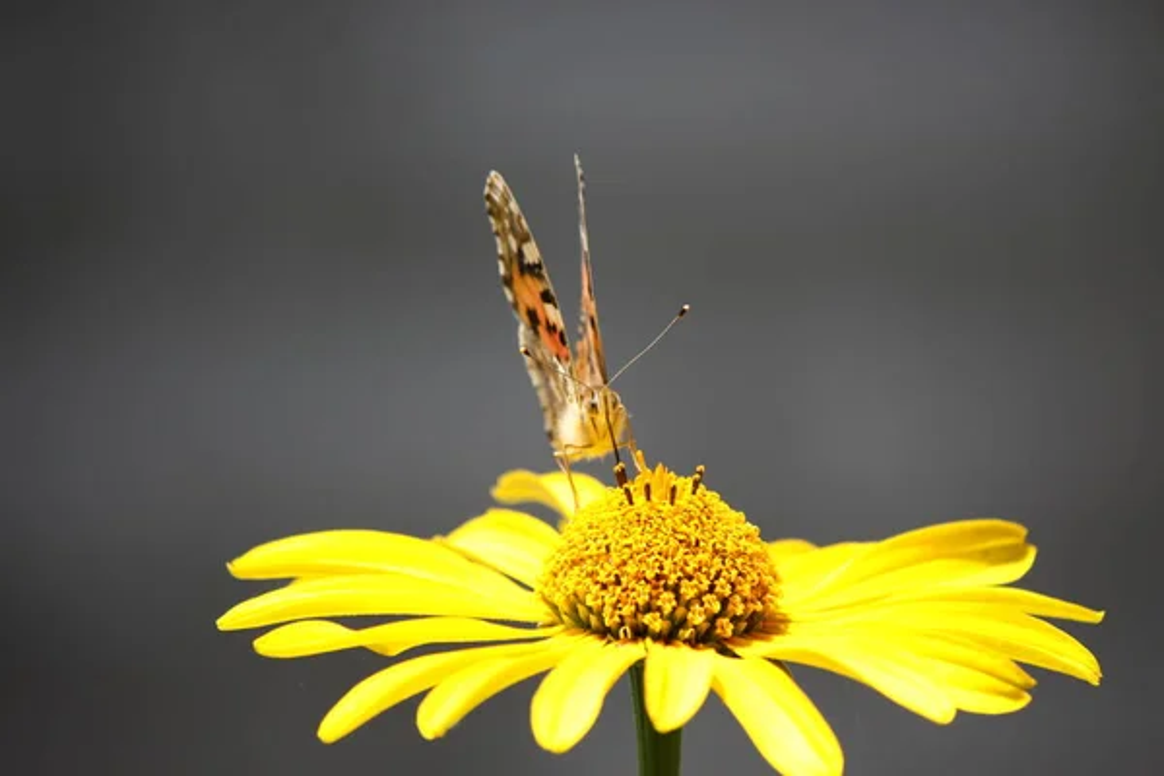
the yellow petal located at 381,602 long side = 26 mm.
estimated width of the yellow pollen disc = 19 mm.
